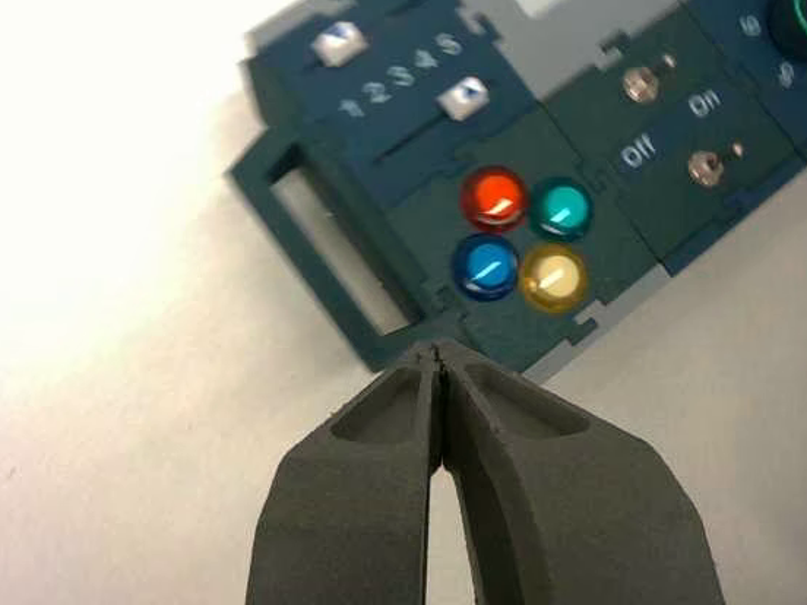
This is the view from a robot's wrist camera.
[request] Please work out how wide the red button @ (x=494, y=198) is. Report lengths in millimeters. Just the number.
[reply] 30
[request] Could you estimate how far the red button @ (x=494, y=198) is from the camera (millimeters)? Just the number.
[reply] 301
